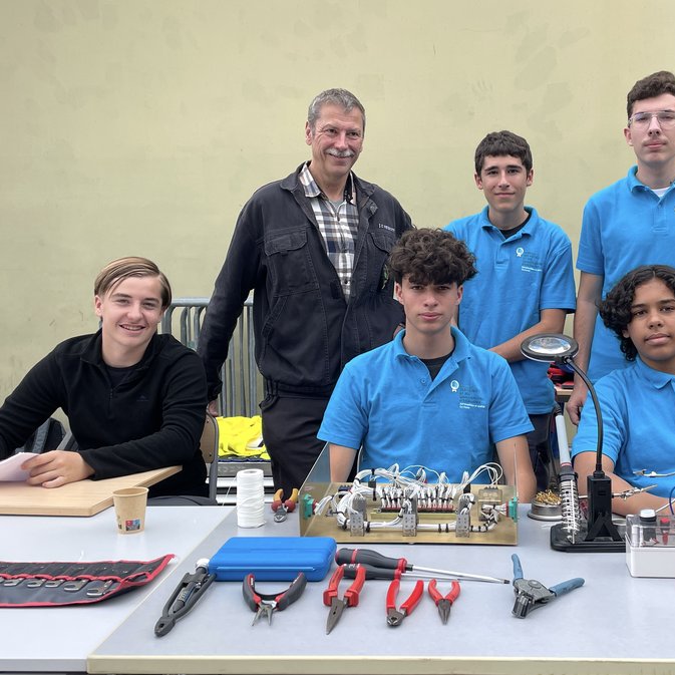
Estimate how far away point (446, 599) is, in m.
1.423
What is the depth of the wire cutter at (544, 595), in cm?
143.1
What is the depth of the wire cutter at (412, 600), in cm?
139.9
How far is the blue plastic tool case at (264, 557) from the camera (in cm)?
155.6
